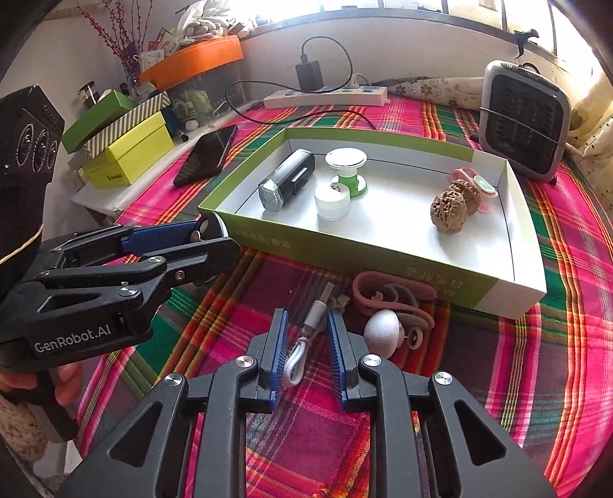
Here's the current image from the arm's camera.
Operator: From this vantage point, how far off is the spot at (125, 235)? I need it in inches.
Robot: 4.9 inches
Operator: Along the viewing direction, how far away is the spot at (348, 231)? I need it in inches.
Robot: 6.8 inches
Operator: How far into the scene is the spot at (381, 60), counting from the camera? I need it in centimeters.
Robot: 36.2 centimeters
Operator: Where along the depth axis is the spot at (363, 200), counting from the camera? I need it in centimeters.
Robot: 19.0 centimeters
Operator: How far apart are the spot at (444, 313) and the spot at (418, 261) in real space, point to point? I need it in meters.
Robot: 0.042 meters
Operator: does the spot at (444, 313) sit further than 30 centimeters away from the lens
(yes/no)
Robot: No
